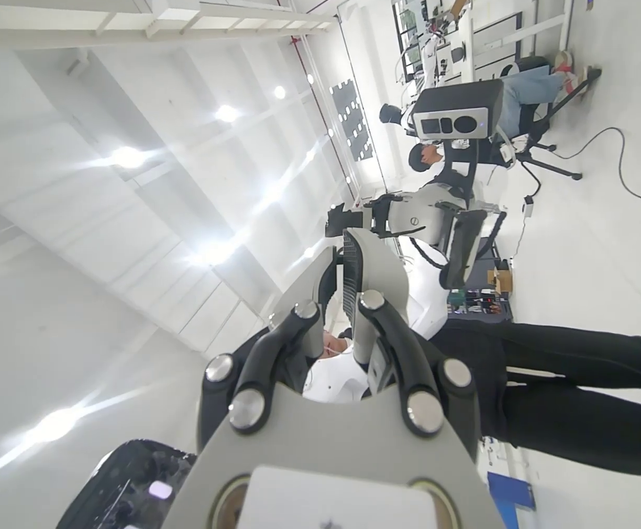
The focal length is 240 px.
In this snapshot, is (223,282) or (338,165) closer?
(223,282)

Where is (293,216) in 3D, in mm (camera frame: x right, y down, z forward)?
(-704, -1342, 6290)

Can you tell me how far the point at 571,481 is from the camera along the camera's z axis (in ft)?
6.719

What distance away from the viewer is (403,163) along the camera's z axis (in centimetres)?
671.8

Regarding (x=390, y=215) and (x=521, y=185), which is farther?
(x=521, y=185)

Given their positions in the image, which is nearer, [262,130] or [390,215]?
[390,215]

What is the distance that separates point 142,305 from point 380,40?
314.90 inches

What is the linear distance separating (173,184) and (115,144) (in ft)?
3.088

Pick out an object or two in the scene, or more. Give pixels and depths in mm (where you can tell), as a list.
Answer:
- white beamed ceiling (139, 116): 3988 mm
- trailing cable (620, 169)

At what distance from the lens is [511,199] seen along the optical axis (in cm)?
315.2

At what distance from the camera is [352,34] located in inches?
216.14

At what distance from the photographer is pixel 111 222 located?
4.214 metres

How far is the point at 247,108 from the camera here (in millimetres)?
5251

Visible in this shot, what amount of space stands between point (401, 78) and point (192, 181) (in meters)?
5.719

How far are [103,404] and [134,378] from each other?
1.547 feet

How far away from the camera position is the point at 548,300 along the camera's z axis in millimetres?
2510

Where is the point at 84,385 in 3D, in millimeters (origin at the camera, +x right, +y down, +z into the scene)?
(-3792, 1919, 4292)

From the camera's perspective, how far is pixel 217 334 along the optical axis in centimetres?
551.7
